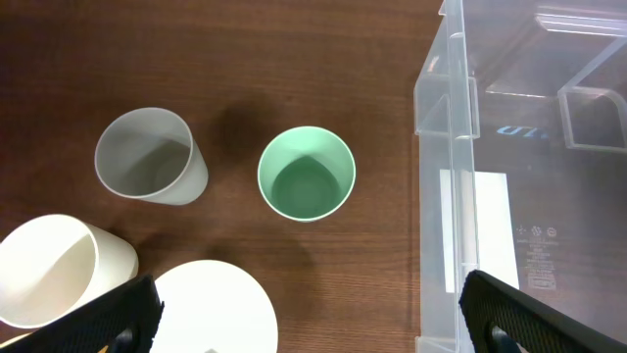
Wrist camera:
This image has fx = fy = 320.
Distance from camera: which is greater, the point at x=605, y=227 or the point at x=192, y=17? point at x=192, y=17
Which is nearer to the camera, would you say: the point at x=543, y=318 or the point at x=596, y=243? point at x=543, y=318
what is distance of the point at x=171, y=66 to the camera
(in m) 0.374
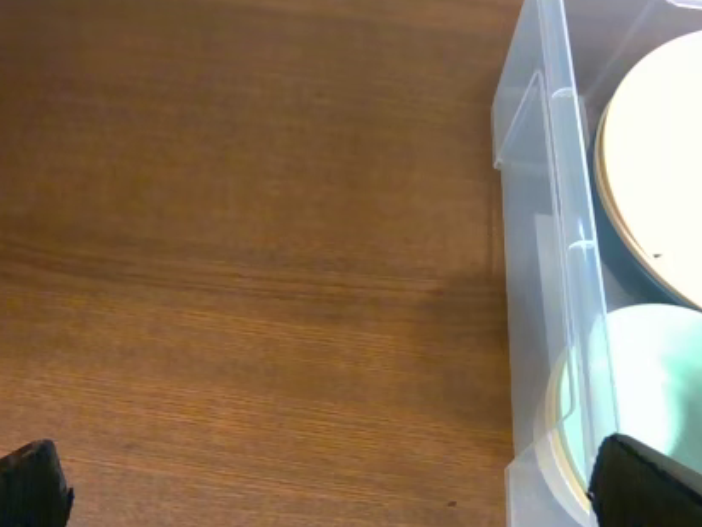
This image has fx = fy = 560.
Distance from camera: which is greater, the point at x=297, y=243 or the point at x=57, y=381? point at x=297, y=243
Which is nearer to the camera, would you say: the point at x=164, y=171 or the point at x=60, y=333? point at x=60, y=333
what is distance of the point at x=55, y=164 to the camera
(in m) 0.374
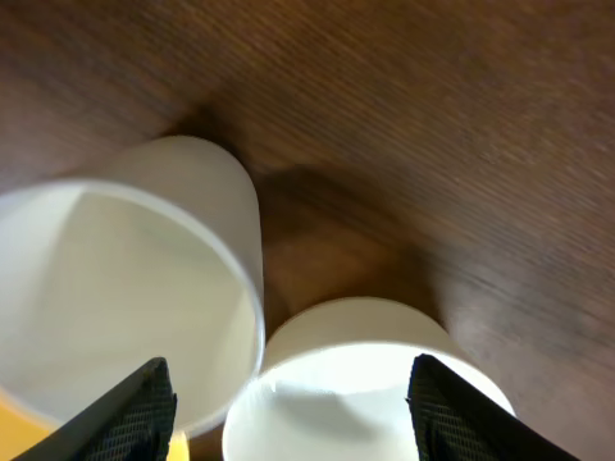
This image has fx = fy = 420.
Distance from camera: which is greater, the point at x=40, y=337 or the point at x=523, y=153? point at x=523, y=153
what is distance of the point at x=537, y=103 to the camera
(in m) 0.151
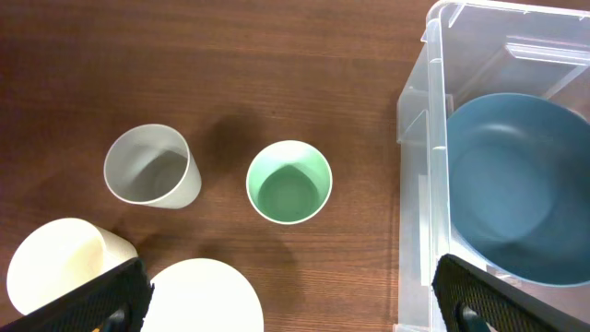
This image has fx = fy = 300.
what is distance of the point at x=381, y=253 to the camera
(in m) 0.334
